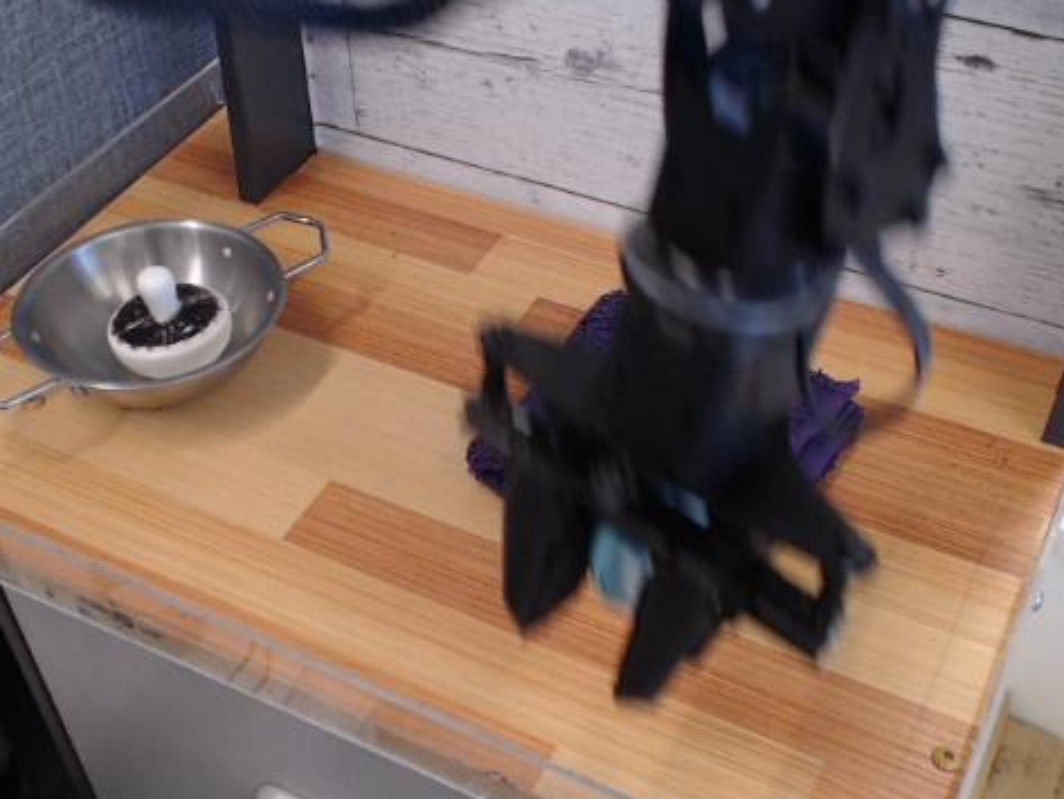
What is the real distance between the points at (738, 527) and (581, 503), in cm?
4.0
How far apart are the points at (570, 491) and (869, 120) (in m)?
0.112
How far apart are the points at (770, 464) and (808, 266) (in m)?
0.049
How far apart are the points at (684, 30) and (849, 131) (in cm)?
4.1
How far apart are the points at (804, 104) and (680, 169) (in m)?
0.025
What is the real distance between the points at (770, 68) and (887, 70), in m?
0.036
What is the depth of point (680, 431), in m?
0.280
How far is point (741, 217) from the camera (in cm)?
24.8
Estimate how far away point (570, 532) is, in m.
0.327
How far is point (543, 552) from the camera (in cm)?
32.0
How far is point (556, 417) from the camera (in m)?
0.312
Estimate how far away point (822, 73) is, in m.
0.261
